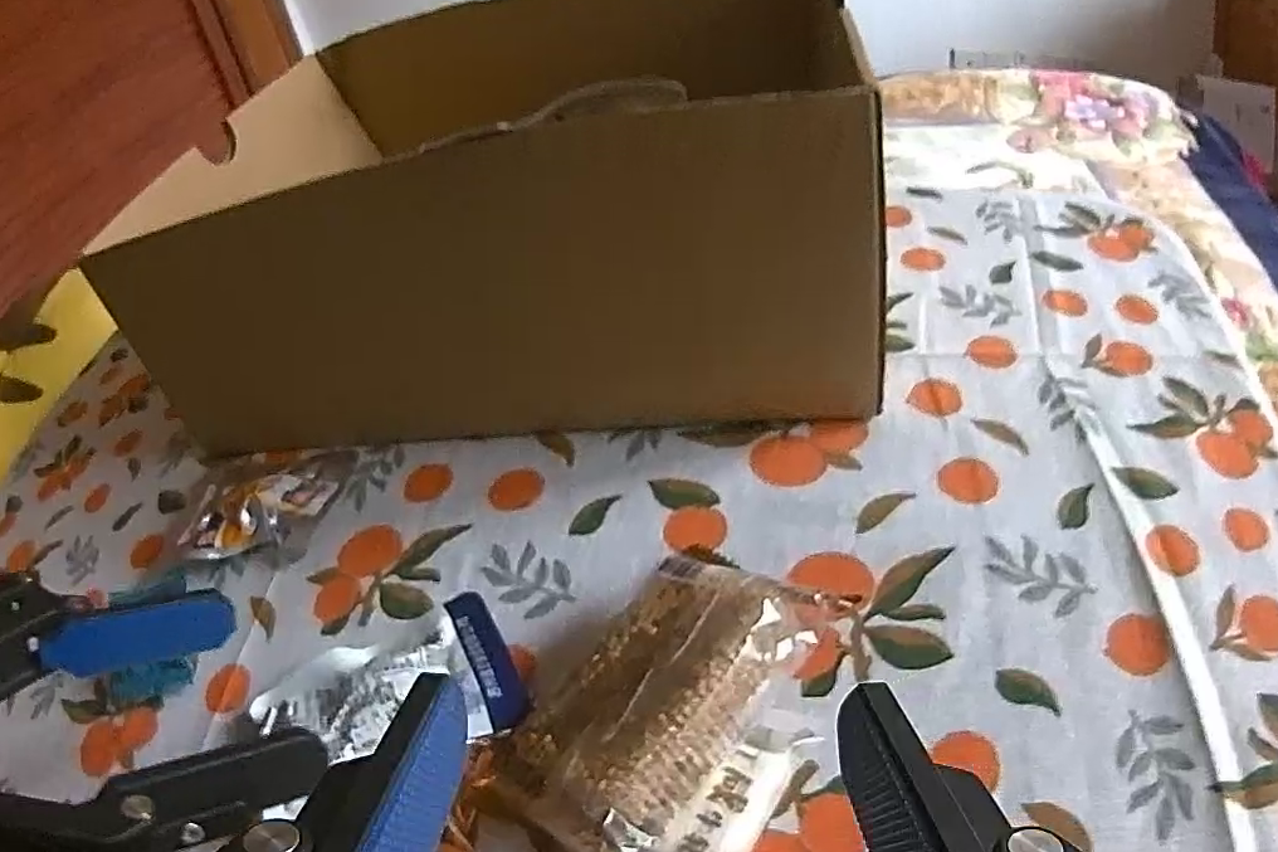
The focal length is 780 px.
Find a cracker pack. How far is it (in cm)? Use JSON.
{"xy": [673, 728], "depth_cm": 17.4}
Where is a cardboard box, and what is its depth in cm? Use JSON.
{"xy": [547, 287], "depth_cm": 23.5}
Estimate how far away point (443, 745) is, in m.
0.105
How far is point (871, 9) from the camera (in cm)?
160.8
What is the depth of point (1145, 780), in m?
0.163
